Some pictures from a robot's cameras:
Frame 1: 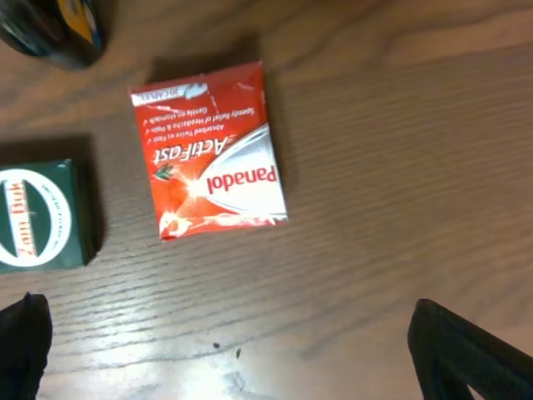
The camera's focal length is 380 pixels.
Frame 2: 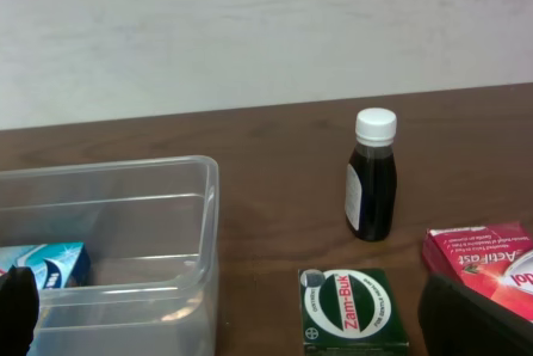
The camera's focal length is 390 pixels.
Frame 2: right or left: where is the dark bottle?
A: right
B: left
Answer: A
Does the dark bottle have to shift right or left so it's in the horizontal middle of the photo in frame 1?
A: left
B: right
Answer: B
